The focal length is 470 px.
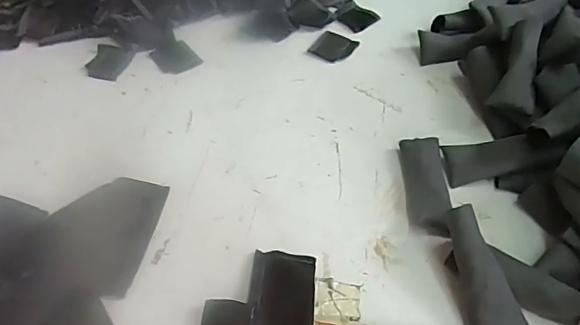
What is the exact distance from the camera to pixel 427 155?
45.5cm

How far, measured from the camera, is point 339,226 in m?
0.427

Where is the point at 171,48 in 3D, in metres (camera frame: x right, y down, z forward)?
(-0.151, -0.145, 0.592)

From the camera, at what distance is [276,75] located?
0.568m

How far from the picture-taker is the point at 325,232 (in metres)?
0.423

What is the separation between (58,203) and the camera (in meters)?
0.434

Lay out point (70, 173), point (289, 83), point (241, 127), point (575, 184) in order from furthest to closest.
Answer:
point (289, 83) → point (241, 127) → point (70, 173) → point (575, 184)

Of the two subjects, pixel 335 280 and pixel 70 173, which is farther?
pixel 70 173

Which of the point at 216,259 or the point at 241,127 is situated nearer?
the point at 216,259

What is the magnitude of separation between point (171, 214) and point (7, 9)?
1.299 ft

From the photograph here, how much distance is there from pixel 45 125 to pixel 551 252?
50.9 centimetres

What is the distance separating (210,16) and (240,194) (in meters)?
0.297

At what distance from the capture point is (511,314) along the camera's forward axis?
351mm

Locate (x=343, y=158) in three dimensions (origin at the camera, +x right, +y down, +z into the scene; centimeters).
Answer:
(5.5, -0.4, 48.0)

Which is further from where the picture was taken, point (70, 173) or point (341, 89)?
point (341, 89)

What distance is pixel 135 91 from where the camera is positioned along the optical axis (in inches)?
21.48

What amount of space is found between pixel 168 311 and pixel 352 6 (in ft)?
1.570

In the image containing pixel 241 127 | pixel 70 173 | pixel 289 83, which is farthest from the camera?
pixel 289 83

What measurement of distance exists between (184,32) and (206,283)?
35.8 centimetres

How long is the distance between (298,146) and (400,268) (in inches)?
6.47

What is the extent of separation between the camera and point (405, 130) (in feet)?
1.656

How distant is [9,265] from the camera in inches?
15.21

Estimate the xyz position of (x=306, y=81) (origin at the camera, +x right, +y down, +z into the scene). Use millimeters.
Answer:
(20, -97, 560)
